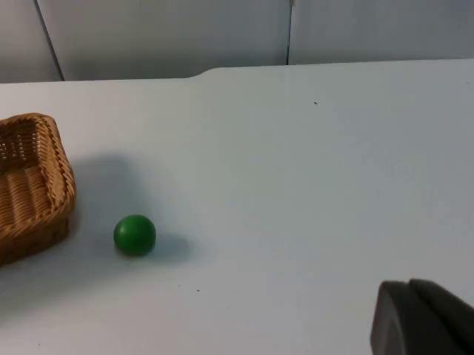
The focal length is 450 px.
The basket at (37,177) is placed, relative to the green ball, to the left in this shot.
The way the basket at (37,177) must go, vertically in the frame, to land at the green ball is down.
